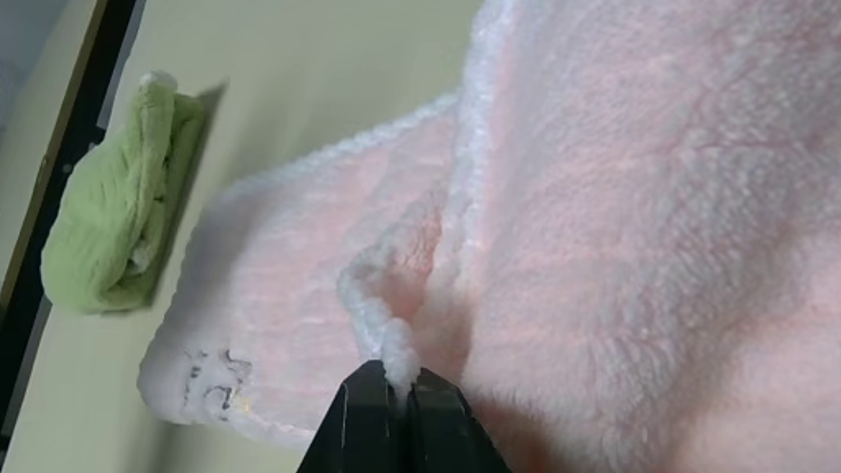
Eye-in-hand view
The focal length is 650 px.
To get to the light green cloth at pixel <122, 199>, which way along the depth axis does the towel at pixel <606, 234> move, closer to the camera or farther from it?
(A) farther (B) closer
A
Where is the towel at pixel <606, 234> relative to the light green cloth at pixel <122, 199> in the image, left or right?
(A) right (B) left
A
